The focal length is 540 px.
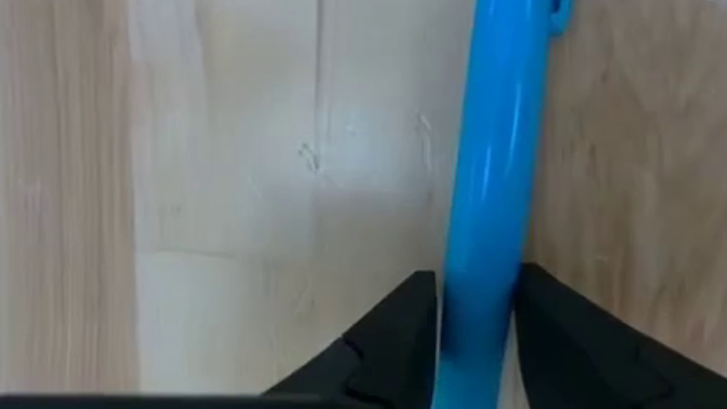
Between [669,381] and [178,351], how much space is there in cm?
9.7

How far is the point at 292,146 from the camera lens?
103 mm

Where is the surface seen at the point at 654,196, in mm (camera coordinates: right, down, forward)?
(49, -1, 86)

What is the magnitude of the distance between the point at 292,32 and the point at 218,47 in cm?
1.5

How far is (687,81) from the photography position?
8.1 centimetres

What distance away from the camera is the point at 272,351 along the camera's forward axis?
0.113 meters

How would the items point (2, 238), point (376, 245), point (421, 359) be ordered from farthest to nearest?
point (2, 238) > point (376, 245) > point (421, 359)

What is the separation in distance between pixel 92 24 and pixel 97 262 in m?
0.048

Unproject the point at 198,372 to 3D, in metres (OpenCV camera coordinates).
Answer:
(-0.034, 0.036, 0.120)

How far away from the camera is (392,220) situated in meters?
0.101

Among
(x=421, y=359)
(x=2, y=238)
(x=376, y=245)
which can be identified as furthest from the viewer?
(x=2, y=238)

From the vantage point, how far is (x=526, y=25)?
78 millimetres

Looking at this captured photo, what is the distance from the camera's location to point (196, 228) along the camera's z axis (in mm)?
113

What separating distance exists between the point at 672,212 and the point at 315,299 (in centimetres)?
6.7

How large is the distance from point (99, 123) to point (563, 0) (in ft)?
0.299

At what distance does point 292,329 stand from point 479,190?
0.050 m

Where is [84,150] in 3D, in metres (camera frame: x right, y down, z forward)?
(-0.056, -0.011, 0.117)

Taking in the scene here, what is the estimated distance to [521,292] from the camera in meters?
0.093

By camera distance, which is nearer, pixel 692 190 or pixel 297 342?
pixel 692 190

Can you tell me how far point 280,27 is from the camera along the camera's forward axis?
100mm

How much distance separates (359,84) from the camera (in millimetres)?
98

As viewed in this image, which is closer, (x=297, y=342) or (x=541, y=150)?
(x=541, y=150)

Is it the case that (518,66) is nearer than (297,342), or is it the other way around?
(518,66)
